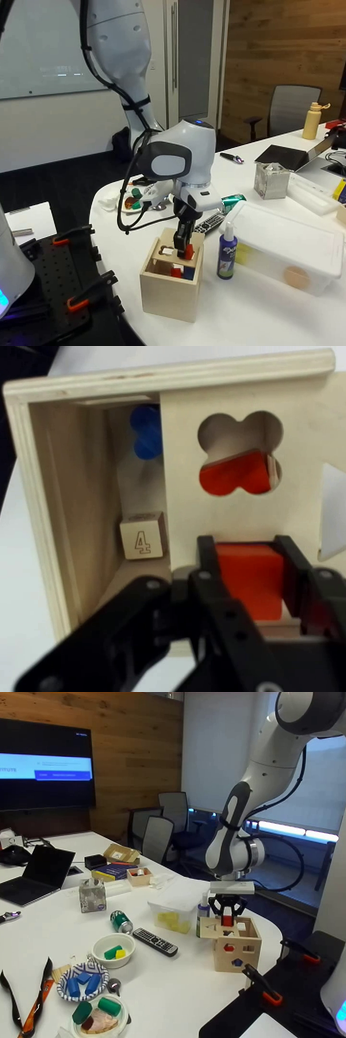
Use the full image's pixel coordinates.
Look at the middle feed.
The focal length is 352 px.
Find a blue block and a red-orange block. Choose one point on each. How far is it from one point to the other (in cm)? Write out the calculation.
Blue block: at (147, 433), depth ≈ 23.9 cm
Red-orange block: at (252, 582), depth ≈ 15.5 cm
Offset in the image plane ≈ 10.1 cm
Depth offset = 23.9 - 15.5 = 8.4 cm
Distance = √(offset in the image plane² + depth offset²) = √(10.1² + 8.4²) = 13.1 cm
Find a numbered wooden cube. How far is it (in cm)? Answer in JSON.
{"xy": [142, 540], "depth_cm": 27.8}
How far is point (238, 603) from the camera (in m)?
0.102
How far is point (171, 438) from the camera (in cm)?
16.5
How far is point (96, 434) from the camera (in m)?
0.247
